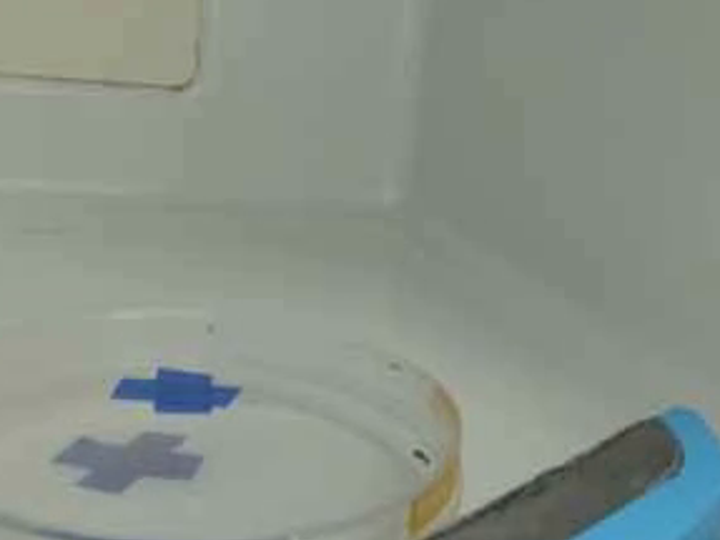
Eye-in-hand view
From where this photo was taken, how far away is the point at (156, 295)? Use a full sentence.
The range from the camera to the point at (156, 295) is 33.1 centimeters.
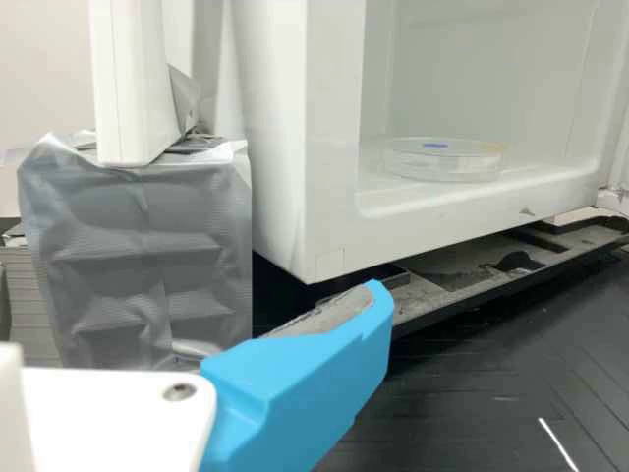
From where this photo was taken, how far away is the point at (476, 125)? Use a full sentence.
The range from the camera to the point at (476, 125) is 47.0 centimeters.
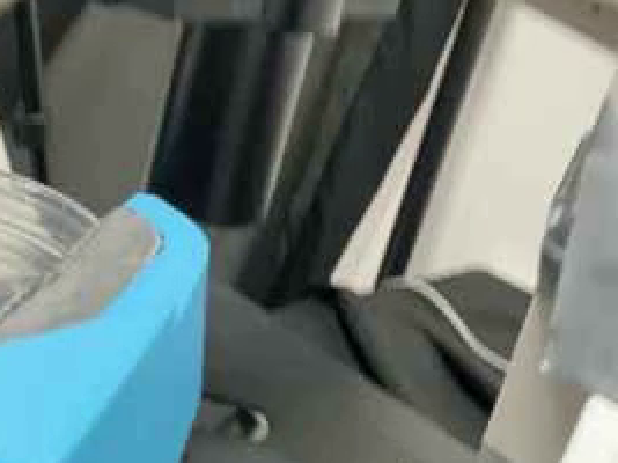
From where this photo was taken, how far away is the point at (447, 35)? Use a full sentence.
The range from the camera to the point at (447, 35) is 111.8 centimeters.
